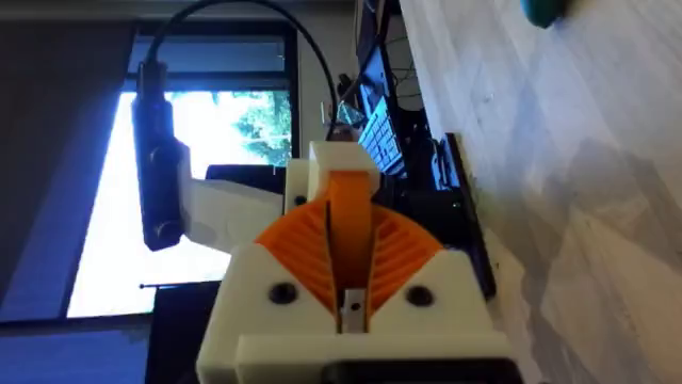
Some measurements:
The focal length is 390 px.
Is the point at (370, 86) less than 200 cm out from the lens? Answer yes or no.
yes

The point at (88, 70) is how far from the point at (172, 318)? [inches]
approx. 92.1 in

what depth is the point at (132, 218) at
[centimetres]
approx. 270.2 cm

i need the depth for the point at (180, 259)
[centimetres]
approx. 262.6 cm

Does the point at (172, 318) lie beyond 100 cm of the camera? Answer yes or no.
yes

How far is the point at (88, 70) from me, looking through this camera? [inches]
approx. 123.4 in

